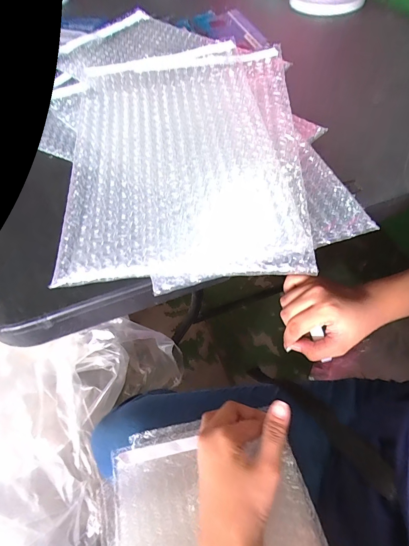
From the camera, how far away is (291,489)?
29.7cm

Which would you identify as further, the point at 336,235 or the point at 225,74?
the point at 225,74

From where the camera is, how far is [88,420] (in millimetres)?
569

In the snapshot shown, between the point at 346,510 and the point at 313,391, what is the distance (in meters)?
0.135

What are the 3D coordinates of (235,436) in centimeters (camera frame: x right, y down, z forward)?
(2.9, 15.1, 28.8)

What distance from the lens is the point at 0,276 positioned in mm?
275

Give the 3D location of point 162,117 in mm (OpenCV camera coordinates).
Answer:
(-43, -159, 318)

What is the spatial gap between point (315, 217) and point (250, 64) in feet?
0.735

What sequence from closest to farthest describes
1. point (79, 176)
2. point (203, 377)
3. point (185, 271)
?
1. point (185, 271)
2. point (79, 176)
3. point (203, 377)

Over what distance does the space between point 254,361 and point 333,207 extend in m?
0.782

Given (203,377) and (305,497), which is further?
(203,377)

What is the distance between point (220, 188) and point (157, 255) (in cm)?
7.9

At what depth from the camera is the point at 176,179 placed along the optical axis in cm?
26.9

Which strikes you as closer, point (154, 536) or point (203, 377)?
point (154, 536)

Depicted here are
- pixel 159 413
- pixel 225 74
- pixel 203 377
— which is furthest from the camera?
pixel 203 377

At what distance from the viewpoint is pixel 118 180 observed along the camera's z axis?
0.905 ft

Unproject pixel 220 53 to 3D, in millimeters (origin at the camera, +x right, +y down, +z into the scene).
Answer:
(19, -258, 367)

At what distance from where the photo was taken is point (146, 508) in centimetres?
30.7

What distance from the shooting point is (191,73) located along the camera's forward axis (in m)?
0.358

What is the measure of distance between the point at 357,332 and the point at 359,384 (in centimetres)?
13.7

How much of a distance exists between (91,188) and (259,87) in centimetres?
21.4

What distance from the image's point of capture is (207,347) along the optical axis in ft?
3.234

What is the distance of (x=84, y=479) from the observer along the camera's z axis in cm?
54.1
